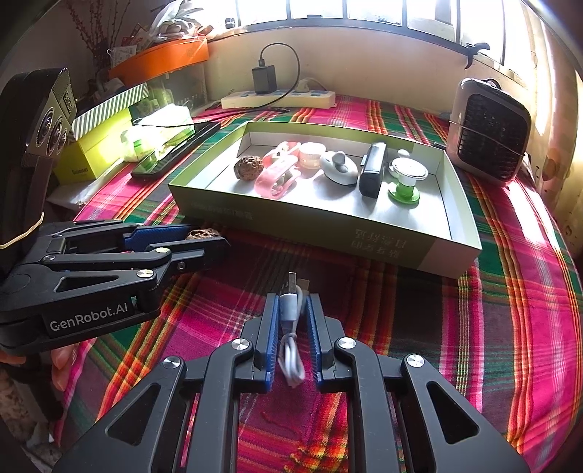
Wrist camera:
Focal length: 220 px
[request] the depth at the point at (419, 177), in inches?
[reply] 6.3 in
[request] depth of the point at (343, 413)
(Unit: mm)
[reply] 89 mm
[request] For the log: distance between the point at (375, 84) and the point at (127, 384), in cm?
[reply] 65.5 cm
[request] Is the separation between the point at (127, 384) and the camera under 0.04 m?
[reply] no
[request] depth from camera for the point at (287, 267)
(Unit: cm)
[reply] 15.2 cm
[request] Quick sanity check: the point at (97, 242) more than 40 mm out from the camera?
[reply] yes
